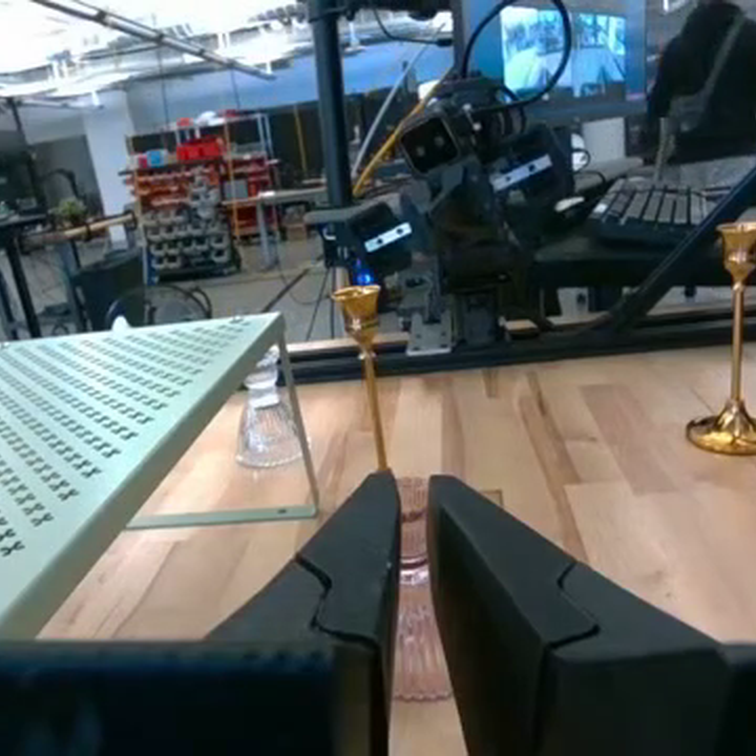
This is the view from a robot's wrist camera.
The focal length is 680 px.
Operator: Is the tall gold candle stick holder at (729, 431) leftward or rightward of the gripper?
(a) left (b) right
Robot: b
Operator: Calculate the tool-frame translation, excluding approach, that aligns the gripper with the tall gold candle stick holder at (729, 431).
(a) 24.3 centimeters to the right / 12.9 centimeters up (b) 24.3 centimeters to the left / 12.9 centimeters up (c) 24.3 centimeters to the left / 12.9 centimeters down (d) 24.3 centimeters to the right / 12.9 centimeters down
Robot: d
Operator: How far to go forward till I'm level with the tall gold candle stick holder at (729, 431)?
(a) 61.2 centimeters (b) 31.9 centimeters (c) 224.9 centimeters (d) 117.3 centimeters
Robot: b
